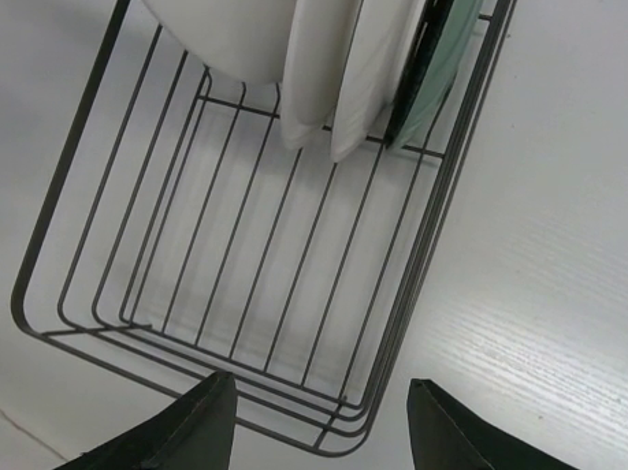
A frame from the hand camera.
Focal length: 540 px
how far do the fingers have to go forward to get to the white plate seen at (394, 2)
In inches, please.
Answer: 8
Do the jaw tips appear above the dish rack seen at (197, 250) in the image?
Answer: no
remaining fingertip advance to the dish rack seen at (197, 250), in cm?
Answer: 25
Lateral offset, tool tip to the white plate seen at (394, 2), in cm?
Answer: right 4
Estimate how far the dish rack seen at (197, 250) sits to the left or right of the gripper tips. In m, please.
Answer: left 0.10
